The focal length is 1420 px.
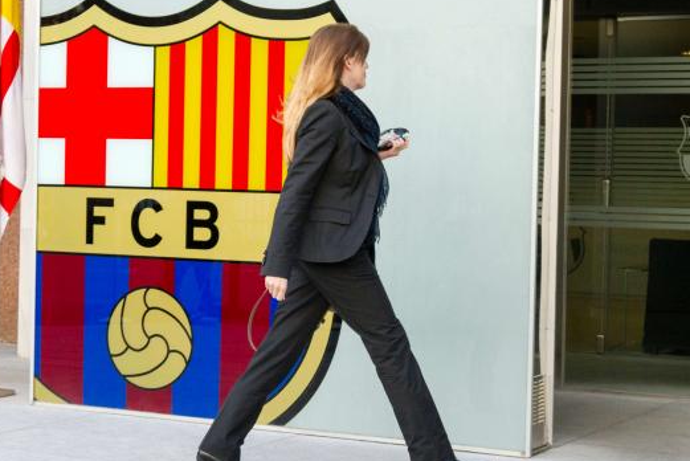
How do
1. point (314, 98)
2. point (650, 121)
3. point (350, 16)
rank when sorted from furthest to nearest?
point (650, 121) → point (350, 16) → point (314, 98)

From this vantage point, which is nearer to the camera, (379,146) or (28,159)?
(379,146)

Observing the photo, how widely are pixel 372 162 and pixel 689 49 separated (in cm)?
350

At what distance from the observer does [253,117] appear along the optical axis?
22.8 feet

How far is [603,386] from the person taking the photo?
29.0ft

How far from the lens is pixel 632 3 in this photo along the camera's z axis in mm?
8829

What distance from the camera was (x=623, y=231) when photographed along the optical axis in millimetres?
8835

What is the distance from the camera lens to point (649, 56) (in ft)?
28.3

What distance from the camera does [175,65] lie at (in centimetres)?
714

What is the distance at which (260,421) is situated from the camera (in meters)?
7.03

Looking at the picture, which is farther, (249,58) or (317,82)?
(249,58)

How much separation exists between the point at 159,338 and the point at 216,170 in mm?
920

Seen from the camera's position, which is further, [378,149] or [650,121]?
[650,121]

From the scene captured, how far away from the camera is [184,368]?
717 centimetres

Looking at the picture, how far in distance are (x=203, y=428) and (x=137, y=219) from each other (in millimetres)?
1116

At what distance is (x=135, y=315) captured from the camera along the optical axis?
7.28 metres

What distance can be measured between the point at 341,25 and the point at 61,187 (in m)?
2.33

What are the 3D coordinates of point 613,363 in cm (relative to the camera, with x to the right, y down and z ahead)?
(171, 85, 909)

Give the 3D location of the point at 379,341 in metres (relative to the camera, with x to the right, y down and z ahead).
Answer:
(0.14, 0.44, 5.68)

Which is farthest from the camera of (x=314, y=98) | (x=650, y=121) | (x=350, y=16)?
(x=650, y=121)

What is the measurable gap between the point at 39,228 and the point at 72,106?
0.67 m

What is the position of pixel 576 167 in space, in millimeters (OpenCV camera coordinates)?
(1454, -395, 8934)

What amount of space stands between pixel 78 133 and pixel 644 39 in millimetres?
3527
